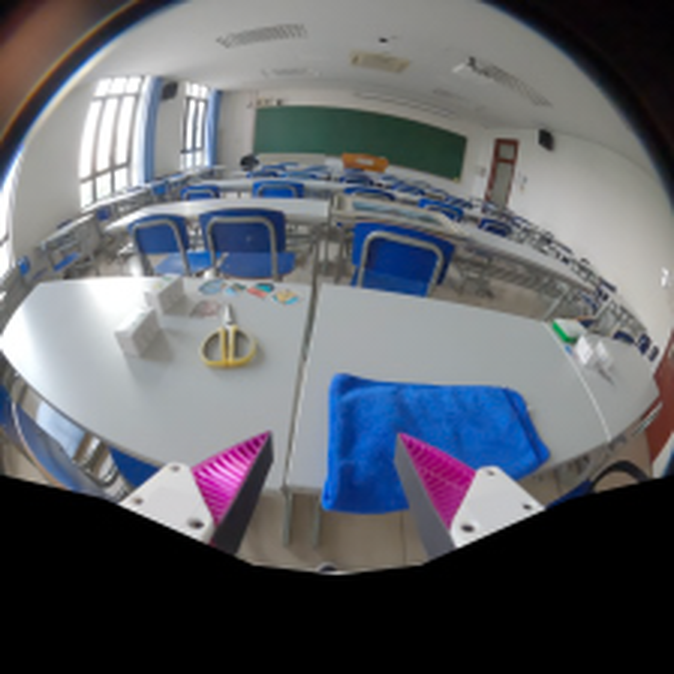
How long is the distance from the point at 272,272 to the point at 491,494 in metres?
1.170

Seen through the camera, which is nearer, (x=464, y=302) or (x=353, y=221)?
(x=353, y=221)

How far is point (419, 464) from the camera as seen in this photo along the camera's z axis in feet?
0.368

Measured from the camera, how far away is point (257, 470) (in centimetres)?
11.0

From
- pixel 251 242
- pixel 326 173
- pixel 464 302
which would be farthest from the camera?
pixel 326 173

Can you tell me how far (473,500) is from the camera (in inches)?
2.84

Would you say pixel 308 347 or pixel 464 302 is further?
pixel 464 302

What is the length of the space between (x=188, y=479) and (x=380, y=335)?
1.224ft

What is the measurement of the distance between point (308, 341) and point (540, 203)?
586.5 centimetres

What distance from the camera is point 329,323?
43.5 cm

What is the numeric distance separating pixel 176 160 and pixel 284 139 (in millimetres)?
2729

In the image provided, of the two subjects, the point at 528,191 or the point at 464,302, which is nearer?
the point at 464,302

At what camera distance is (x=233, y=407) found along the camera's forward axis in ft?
0.942

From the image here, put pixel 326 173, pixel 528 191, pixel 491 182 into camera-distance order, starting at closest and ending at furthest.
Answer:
pixel 326 173
pixel 528 191
pixel 491 182

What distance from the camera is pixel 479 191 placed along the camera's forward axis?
5.650 meters

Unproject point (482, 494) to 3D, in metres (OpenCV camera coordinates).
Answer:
(0.055, 0.061, 0.075)

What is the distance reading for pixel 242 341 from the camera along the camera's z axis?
1.237 feet

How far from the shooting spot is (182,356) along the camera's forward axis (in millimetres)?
336

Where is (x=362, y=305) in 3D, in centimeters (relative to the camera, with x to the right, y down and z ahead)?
(4.7, -5.7, 48.9)

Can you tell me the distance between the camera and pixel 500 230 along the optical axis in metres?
1.806

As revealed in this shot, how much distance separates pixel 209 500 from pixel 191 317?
40.4 centimetres

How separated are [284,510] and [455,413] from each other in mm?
835

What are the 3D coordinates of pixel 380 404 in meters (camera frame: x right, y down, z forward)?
(0.049, 0.078, 0.291)
